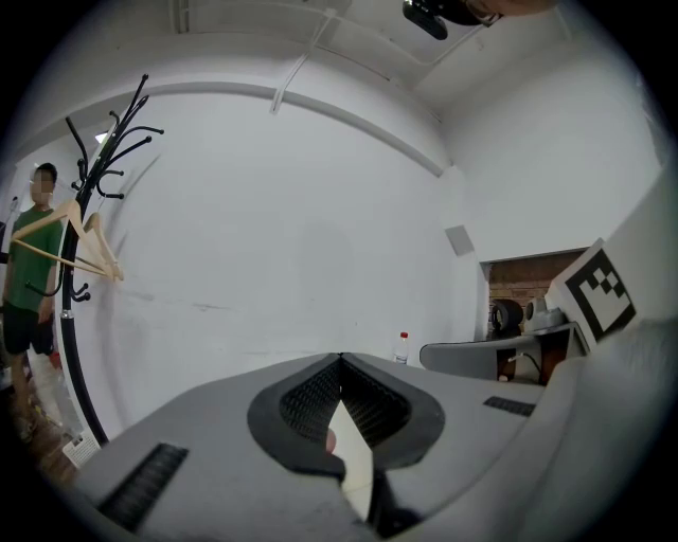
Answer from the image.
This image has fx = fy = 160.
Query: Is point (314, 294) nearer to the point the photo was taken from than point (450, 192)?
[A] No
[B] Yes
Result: B
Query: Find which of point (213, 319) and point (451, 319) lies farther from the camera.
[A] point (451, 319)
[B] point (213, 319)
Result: A
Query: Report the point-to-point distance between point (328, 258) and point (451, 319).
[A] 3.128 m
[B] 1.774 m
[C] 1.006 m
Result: C
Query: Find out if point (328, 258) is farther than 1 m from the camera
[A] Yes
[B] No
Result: B
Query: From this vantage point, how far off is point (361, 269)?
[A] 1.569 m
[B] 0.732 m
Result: B
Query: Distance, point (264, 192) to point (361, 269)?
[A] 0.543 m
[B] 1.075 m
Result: A
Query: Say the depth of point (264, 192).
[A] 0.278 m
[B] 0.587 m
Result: B
